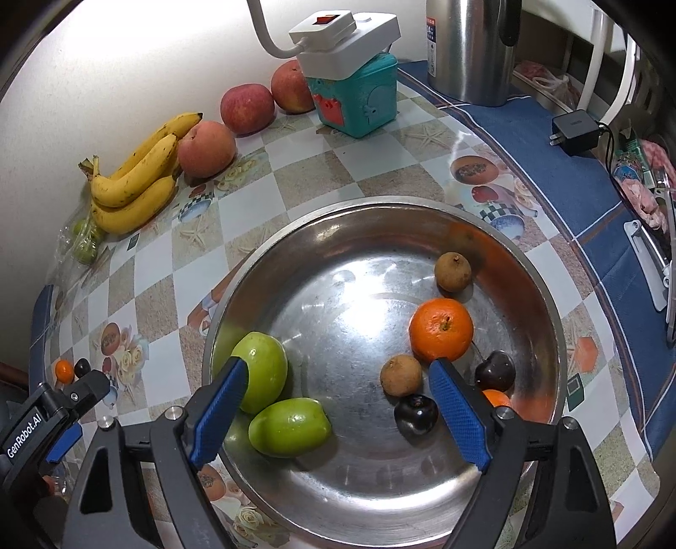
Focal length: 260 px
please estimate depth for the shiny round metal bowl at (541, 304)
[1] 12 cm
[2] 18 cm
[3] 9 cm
[1]

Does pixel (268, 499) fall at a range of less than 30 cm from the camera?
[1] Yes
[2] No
[1]

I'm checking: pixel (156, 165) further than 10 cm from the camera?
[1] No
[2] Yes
[2]

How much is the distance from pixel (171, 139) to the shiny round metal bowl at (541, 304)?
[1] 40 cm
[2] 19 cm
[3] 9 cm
[1]

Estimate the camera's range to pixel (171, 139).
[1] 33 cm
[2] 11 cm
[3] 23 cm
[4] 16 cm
[3]

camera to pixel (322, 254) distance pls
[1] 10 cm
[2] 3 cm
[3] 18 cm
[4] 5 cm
[3]

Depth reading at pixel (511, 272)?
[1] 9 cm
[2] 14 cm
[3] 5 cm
[2]

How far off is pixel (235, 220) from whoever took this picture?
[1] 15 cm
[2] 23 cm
[2]

